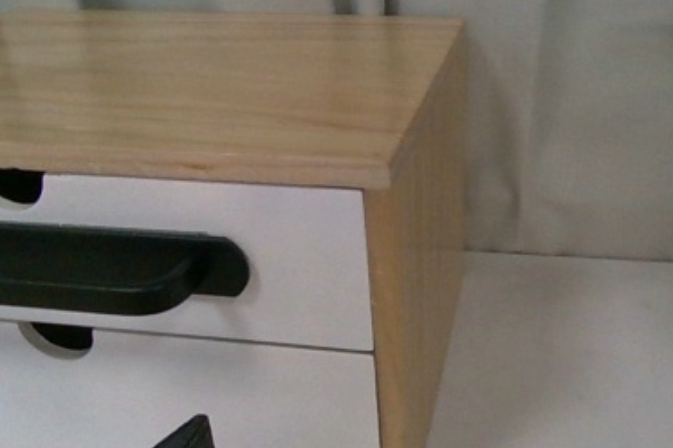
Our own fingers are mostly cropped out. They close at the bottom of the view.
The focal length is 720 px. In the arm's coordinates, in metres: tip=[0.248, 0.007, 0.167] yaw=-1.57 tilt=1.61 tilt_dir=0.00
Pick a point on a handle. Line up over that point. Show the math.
Handle: pixel (42, 270)
Where the gripper would land: below the image
Gap right in the image: about -0.176 m
Gap up in the image: about 0.188 m
Image right, in the arm's axes = (cos(yaw), sin(yaw)) = (cos(-1.57), sin(-1.57)) = (0.001, -1.000)
Image up, in the arm's axes = (-sin(yaw), cos(yaw)) = (1.000, 0.001)
Move = gap right * image right + gap up * image up = -0.176 * (0.001, -1.000) + 0.188 * (1.000, 0.001) = (0.188, 0.176) m
New position = tip + move = (0.248, 0.007) + (0.188, 0.176) = (0.436, 0.183) m
Length of the move = sqrt(0.188^2 + 0.176^2) = 0.258 m
Already lined up (within 0.02 m)? 0.258 >= 0.02, so no
